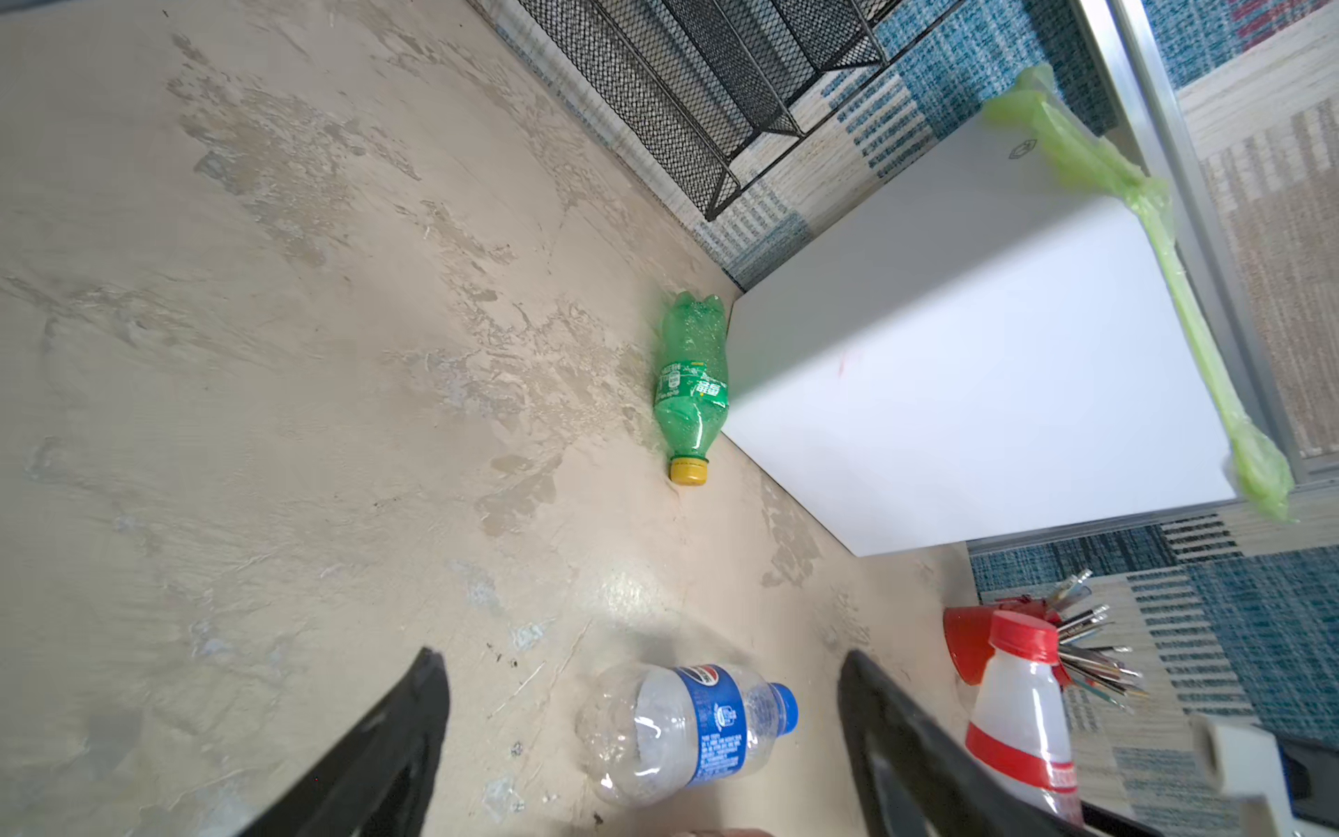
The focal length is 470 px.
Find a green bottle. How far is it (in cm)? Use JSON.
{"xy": [690, 390], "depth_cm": 38.5}
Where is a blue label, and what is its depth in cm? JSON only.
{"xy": [718, 702], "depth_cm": 27.6}
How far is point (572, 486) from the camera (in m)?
0.329
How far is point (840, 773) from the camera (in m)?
0.402
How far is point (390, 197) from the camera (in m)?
0.320
